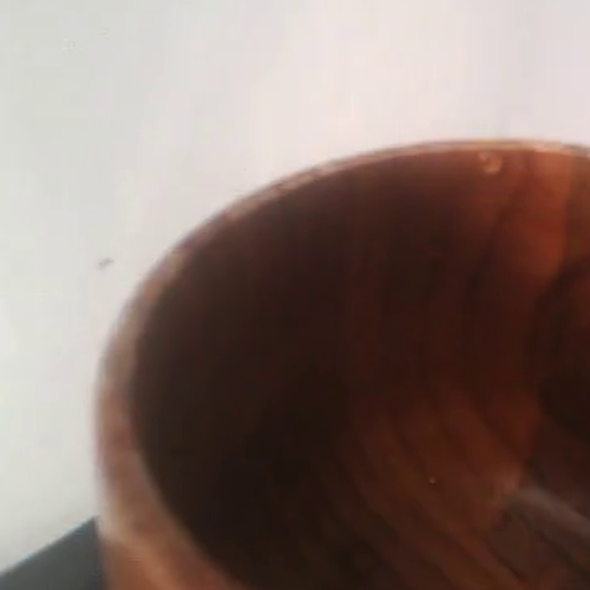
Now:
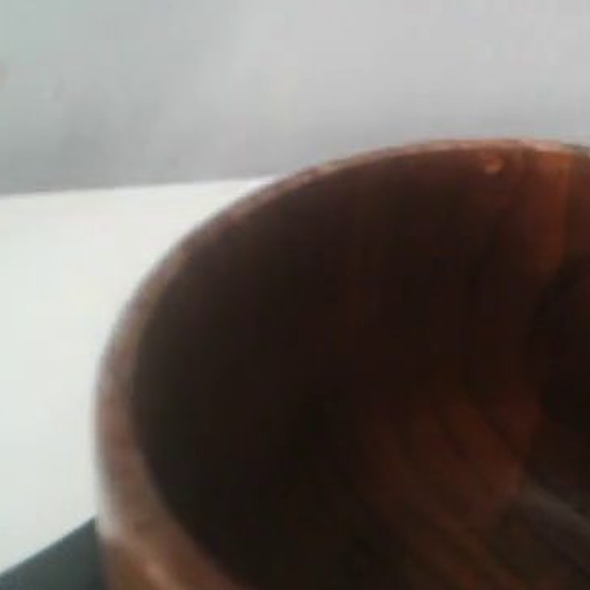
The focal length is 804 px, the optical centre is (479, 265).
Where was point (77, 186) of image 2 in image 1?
out of view
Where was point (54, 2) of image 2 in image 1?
out of view
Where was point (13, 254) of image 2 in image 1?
out of view
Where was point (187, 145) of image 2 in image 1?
out of view
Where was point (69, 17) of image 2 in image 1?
out of view
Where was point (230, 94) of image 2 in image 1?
out of view
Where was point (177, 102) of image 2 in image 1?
out of view
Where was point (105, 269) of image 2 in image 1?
out of view
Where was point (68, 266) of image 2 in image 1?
out of view
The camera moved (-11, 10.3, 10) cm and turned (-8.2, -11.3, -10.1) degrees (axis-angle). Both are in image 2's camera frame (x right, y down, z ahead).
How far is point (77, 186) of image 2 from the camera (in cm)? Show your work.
Same point in image 1: out of view, so can't triangulate
Depth ≈ 34.5 cm
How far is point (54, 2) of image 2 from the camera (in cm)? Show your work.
Same point in image 1: out of view, so can't triangulate
Depth ≈ 30.2 cm
